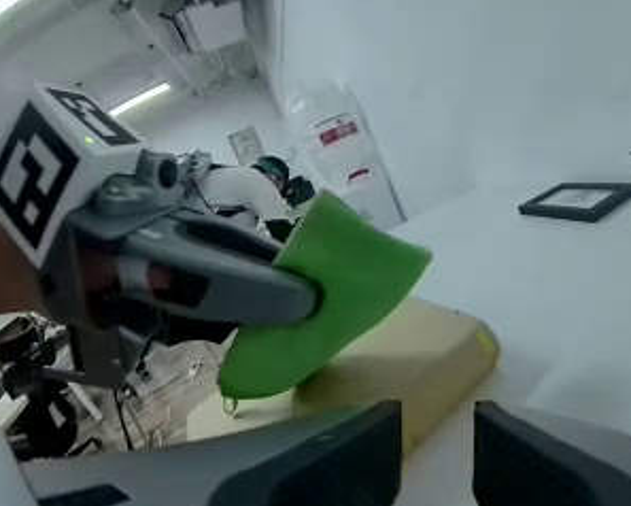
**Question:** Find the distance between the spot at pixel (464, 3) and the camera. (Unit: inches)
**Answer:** 19.3 in

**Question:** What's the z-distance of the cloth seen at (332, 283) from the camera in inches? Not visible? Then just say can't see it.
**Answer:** 7.3 in

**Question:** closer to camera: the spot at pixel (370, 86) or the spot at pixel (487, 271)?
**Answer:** the spot at pixel (487, 271)

